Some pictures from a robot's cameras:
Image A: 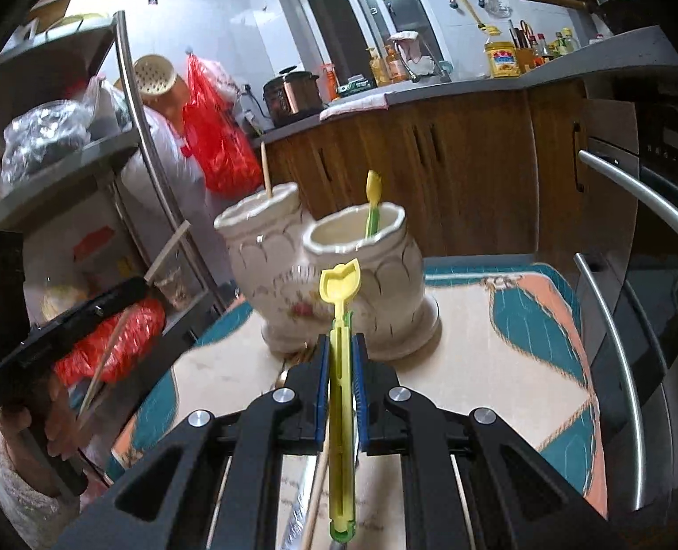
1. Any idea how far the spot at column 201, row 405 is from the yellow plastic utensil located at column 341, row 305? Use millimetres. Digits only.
216
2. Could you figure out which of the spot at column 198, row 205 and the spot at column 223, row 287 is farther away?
spot at column 223, row 287
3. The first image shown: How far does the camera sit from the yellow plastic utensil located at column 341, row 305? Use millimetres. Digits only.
136
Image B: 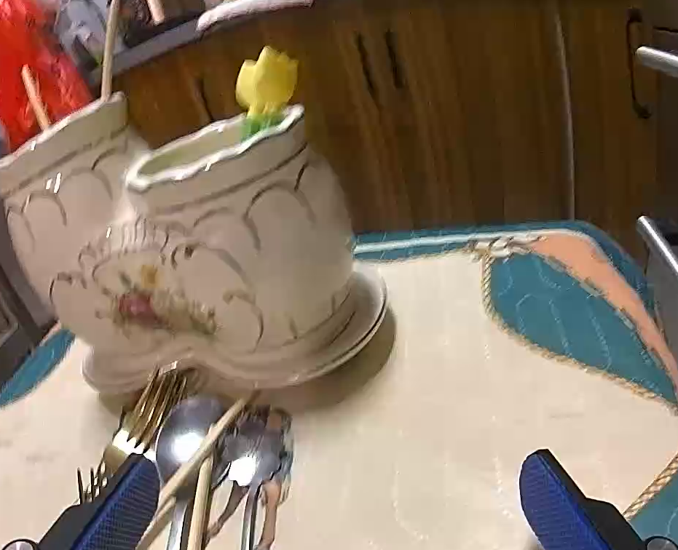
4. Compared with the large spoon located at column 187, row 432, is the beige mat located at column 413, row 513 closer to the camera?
yes
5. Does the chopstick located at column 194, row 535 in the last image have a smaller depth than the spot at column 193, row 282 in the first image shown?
yes
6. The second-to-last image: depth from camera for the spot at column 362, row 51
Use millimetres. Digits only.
1245
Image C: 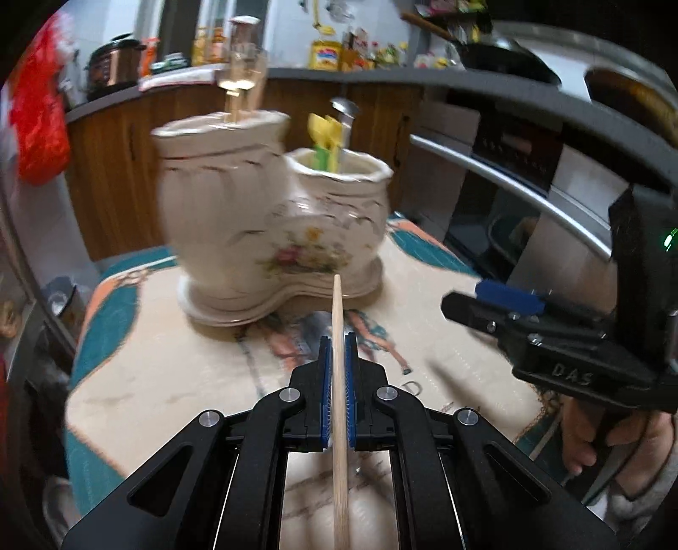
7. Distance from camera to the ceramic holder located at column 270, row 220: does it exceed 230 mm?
no
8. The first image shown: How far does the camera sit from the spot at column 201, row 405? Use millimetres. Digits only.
238
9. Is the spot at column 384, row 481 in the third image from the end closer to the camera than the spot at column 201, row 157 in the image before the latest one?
yes
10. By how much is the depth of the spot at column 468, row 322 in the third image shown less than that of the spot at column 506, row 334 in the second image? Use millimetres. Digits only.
71
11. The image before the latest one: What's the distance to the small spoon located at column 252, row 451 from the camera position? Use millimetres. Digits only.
177
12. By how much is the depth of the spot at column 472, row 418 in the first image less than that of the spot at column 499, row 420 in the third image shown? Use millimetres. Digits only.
85
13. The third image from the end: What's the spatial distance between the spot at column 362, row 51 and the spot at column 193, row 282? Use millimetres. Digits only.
1611
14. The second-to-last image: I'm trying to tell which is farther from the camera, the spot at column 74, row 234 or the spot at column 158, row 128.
spot at column 158, row 128
